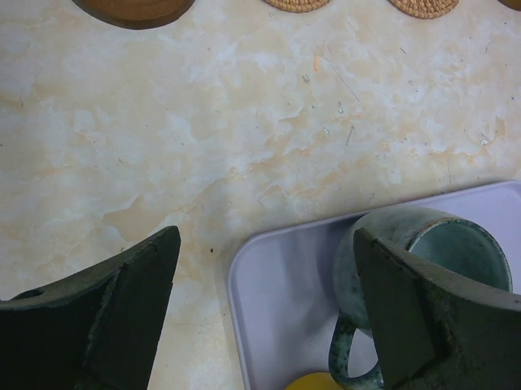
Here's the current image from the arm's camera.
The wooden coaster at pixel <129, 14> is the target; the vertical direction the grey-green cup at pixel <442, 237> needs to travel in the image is up.
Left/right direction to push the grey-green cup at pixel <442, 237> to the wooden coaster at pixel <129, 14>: left.
